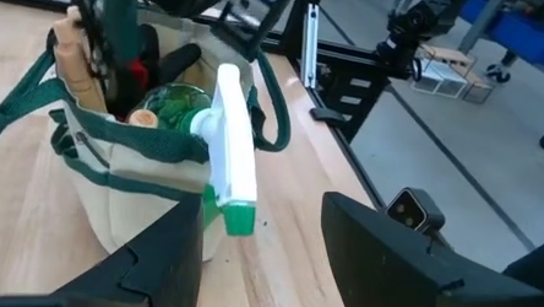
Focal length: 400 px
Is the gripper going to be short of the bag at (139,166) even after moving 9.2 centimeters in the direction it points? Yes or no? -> yes
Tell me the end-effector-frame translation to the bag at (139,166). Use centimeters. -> 5.9 centimeters to the left; 3.9 centimeters down; 11.6 centimeters forward
